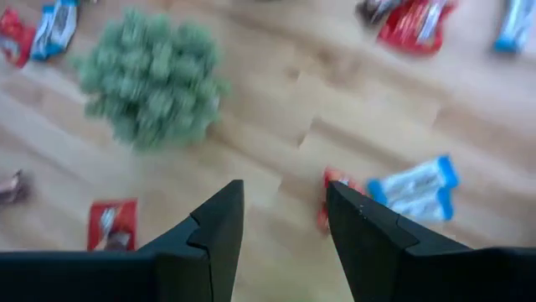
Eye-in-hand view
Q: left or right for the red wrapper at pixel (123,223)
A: left
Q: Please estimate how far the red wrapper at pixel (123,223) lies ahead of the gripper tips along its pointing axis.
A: 19.7 cm
